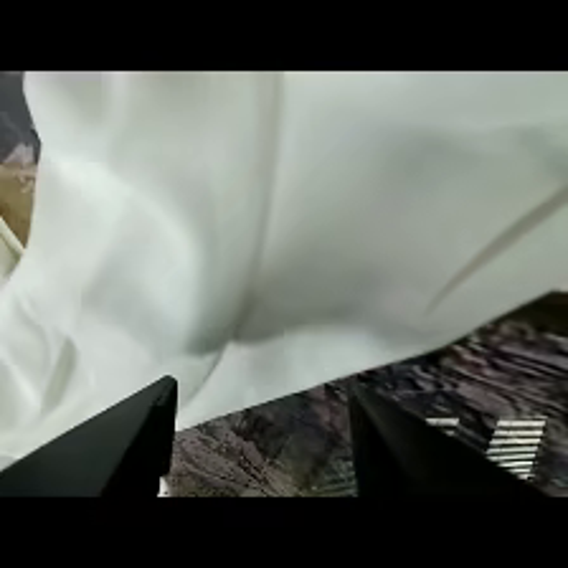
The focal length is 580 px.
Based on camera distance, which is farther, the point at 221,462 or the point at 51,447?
the point at 221,462

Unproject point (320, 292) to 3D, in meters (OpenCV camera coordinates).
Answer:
(0.020, -0.006, 0.159)

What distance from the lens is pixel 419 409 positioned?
0.571 feet

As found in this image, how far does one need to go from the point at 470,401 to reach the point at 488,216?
60 mm

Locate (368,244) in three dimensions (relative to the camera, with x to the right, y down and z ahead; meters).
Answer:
(0.030, -0.017, 0.142)

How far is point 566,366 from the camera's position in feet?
0.461

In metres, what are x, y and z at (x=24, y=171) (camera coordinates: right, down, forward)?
(-0.075, -0.049, 0.196)

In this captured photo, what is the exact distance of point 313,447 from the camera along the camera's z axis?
0.707 ft

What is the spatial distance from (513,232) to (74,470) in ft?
0.364

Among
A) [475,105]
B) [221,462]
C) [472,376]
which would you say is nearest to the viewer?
[475,105]

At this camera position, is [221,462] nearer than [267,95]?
No

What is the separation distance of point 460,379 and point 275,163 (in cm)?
7.7

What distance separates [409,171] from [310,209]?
0.090 feet

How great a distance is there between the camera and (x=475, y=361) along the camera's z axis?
15.3 centimetres

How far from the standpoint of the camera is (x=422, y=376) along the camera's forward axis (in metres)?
0.166

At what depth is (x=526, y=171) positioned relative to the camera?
11.4 centimetres

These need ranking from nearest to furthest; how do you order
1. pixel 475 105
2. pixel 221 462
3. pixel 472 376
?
pixel 475 105, pixel 472 376, pixel 221 462

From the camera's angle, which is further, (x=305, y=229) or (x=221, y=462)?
(x=221, y=462)

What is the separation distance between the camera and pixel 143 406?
17.5 cm

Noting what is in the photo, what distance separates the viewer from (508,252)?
12.7 cm

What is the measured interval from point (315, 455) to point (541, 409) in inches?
3.45

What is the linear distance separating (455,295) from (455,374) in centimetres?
2.9

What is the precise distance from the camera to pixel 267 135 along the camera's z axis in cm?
13.8
